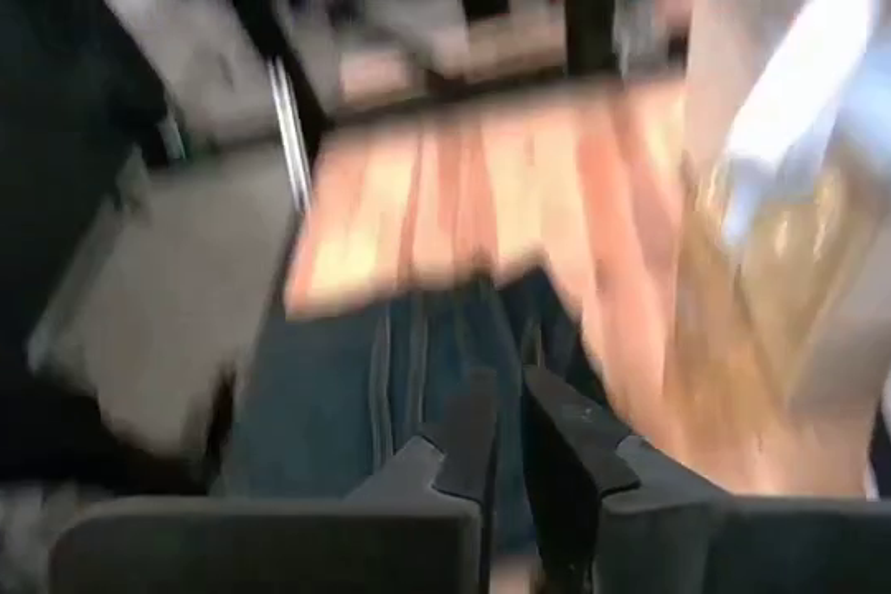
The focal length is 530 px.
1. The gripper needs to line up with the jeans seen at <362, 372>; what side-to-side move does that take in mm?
Estimate: 83mm left.
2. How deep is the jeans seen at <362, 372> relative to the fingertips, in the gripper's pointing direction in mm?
292mm forward.
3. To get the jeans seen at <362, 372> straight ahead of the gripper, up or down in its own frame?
It's down in the gripper's frame.
